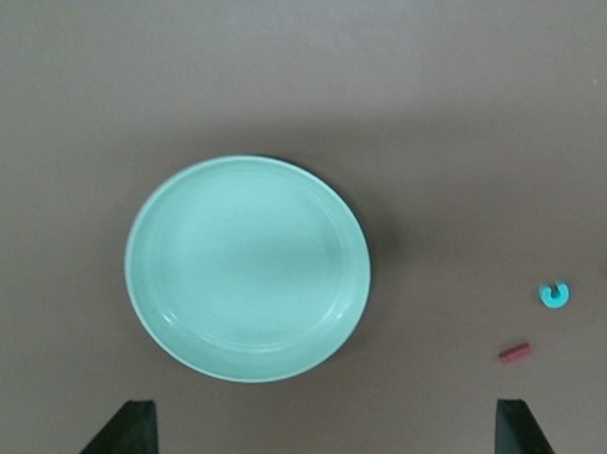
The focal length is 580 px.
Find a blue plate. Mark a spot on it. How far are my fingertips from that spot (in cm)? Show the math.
Where the fingertips would meet: pixel (328, 412), depth ~ 16.4 cm
Blue plate: pixel (249, 255), depth ~ 48.6 cm
Forward = object depth - fingertip depth = 48.6 - 16.4 = 32.2 cm
Right of the fingertips ~ -8.7 cm
Down from the fingertips ~ -1.2 cm
Distance = sqrt(forward**2 + right**2 + down**2) = sqrt(32.2**2 + (-8.7)**2 + (-1.2)**2) = 33.4 cm
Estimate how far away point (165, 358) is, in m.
0.511
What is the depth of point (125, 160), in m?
0.466
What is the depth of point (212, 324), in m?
0.498
